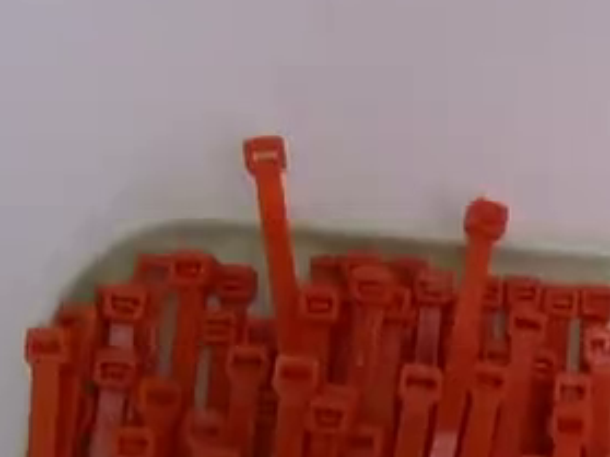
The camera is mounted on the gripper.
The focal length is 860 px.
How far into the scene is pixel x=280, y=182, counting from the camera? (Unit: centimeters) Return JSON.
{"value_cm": 20.3}

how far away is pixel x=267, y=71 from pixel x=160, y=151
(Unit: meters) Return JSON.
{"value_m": 0.035}

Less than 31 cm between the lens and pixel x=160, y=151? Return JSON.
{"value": true}

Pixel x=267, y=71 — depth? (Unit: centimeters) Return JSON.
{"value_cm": 23.2}

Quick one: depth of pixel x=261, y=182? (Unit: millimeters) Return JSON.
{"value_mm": 202}

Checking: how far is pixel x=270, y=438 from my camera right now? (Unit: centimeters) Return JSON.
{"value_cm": 19.3}

